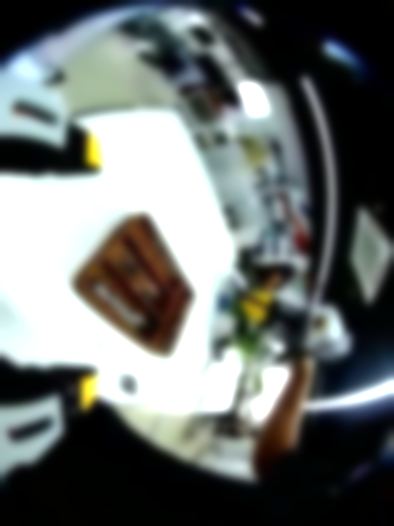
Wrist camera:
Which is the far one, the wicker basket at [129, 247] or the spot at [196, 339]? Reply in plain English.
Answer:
My answer is the spot at [196, 339].
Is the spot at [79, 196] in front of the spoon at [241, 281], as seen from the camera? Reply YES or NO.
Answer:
NO.
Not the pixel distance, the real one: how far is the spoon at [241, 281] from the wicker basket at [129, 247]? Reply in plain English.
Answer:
That's roughly 11.2 in.
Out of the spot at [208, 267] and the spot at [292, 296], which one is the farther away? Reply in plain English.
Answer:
Looks like the spot at [292, 296].
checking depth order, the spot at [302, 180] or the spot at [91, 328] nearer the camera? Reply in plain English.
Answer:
The spot at [91, 328] sits closer.
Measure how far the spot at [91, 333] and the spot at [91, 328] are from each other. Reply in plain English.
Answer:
Close to 0.4 in.
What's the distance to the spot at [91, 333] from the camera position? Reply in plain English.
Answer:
I'd say 12.7 in.
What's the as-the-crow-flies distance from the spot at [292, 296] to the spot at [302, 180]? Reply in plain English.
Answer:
That's roughly 156.1 in.
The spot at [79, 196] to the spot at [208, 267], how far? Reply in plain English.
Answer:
Looks like 26.8 in.
